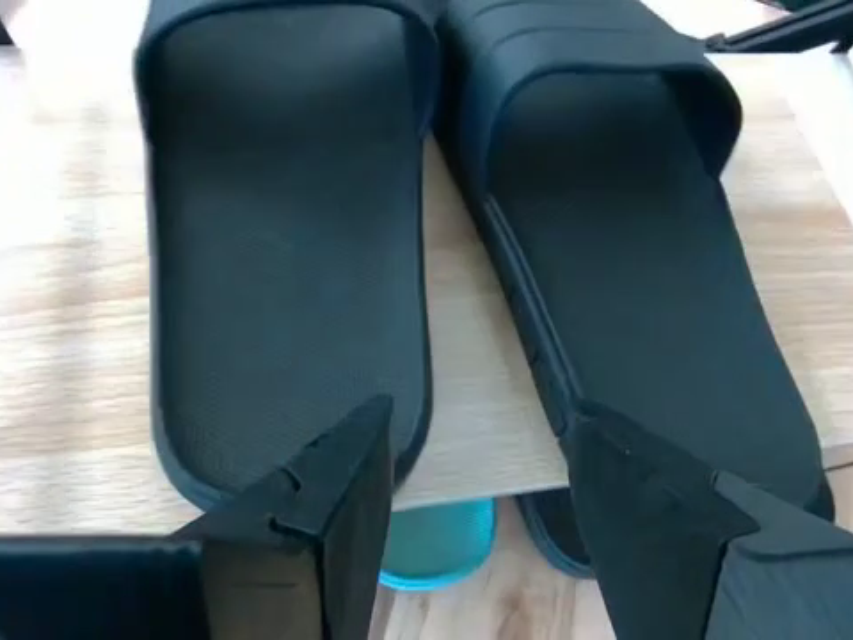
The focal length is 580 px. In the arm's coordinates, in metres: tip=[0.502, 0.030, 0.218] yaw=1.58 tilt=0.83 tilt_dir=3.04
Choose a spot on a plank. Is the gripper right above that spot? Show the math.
Plank: pixel (25, 267)
Where the gripper would land: (439, 503)
Error right in the picture ~ -0.144 m
Error up in the picture ~ 0.073 m
Picture right, in the arm's axes = (cos(yaw), sin(yaw)) = (cos(1.58), sin(1.58)) = (-0.009, 1.000)
Picture up, in the arm's axes = (-sin(yaw), cos(yaw)) = (-1.000, -0.009)
Move = error right * picture right + error up * picture up = -0.144 * (-0.009, 1.000) + 0.073 * (-1.000, -0.009) = (-0.072, -0.145) m
Goal = tip + move = (0.502, 0.030) + (-0.072, -0.145) = (0.430, -0.115) m
Length of the move = sqrt((-0.072)**2 + (-0.145)**2) = 0.162 m
Lined up (within 0.02 m)? 0.162 >= 0.02, so no
